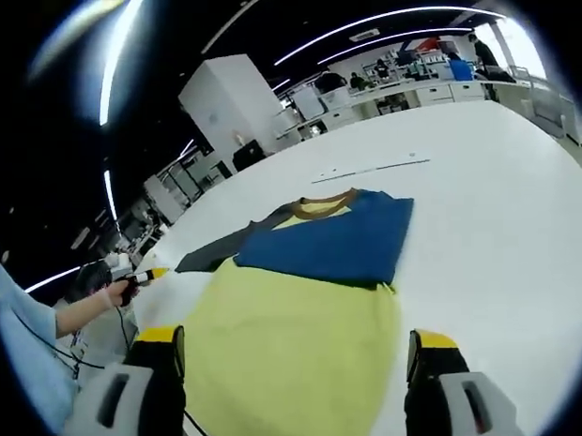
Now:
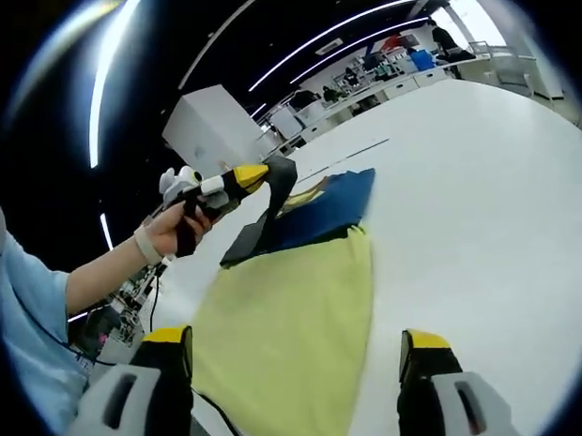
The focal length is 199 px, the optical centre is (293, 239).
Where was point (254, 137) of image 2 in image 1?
[273, 112]
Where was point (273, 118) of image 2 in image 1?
[295, 96]
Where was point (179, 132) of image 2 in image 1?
[196, 97]
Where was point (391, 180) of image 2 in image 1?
[432, 226]
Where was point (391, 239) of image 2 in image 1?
[422, 314]
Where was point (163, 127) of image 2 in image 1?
[180, 89]
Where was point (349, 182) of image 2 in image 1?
[382, 208]
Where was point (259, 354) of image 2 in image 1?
[261, 398]
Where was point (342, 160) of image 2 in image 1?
[371, 170]
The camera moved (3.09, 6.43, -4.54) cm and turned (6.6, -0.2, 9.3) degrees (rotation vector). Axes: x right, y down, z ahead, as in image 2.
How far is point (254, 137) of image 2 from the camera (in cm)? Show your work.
In image 1: (273, 112)
Lens distortion: too large to triangulate
Depth by eye ≈ 288.6 cm
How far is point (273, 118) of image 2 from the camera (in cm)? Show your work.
In image 1: (295, 96)
Lens distortion: too large to triangulate
Depth by eye ≈ 215.0 cm
